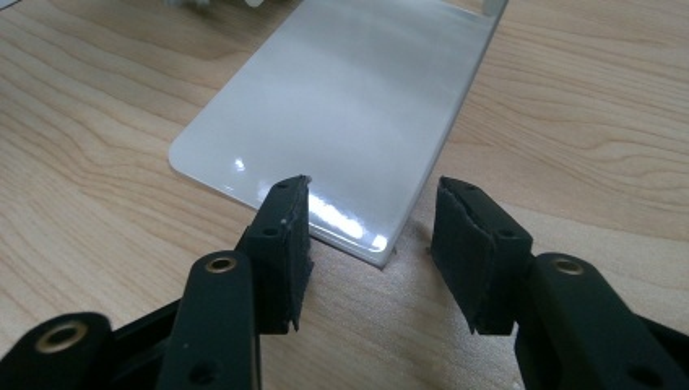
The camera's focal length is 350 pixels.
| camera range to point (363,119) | 13.4 centimetres |
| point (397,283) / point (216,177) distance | 7.0 centimetres |
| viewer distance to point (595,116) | 13.8 centimetres |
